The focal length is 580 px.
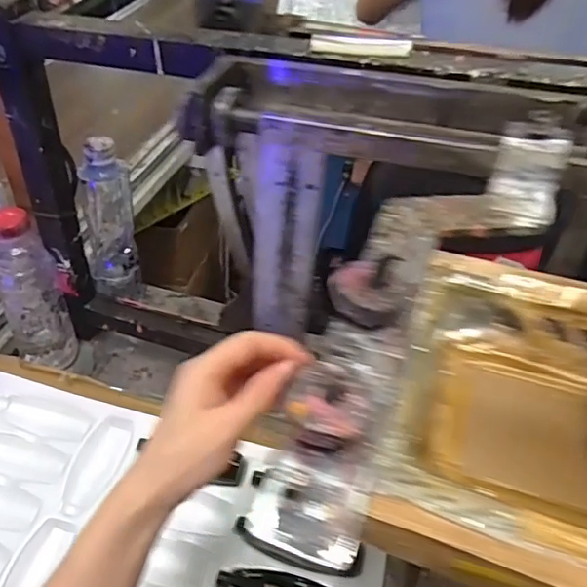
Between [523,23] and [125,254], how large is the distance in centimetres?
82.0

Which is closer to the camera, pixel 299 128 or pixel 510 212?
pixel 510 212

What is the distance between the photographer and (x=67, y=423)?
1.858 ft

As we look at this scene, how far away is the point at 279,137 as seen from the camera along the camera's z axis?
38.9 cm

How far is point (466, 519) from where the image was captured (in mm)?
205

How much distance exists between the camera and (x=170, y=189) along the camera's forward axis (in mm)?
1390

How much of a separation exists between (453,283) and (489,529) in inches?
5.11

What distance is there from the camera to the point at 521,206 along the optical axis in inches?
13.60

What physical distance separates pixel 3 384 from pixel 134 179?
1.906 ft

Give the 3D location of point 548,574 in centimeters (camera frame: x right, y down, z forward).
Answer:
(8.0, 9.1, 19.5)

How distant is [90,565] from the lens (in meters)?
0.296

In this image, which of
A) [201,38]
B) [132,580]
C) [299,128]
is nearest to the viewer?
[132,580]

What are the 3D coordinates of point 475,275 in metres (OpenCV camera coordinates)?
(0.087, -0.008, 0.307)

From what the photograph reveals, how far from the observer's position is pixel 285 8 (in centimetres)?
168.3

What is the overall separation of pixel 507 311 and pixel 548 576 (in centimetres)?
13.3

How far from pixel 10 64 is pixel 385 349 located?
0.424 m

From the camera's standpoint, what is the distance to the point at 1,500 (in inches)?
19.37

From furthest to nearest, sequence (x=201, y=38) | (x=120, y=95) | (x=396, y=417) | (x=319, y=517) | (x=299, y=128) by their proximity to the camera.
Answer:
1. (x=120, y=95)
2. (x=201, y=38)
3. (x=299, y=128)
4. (x=396, y=417)
5. (x=319, y=517)

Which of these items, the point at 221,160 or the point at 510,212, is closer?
the point at 510,212

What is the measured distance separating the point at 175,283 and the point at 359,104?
114.0 cm

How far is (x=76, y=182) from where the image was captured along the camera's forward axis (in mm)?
596

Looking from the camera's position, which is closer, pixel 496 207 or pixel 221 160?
pixel 496 207

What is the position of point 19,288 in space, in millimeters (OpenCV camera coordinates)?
(-289, -6, 576)
